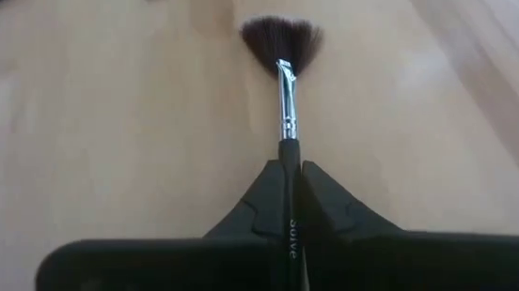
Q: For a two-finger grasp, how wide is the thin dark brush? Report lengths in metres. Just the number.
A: 0.036
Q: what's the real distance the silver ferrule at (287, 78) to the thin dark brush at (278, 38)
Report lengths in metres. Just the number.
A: 0.025
